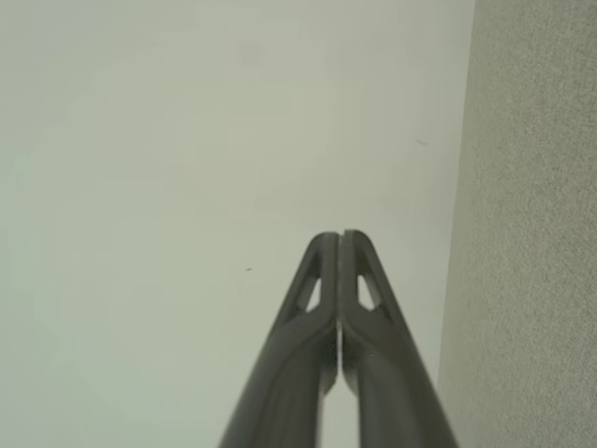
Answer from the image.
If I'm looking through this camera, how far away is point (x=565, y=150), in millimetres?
231 mm, roughly.
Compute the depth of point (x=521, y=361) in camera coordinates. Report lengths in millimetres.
Around 286 mm.
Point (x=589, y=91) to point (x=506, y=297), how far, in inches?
About 5.7 in apart.
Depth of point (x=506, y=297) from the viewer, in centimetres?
30.7 cm from the camera.
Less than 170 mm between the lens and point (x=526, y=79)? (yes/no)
no
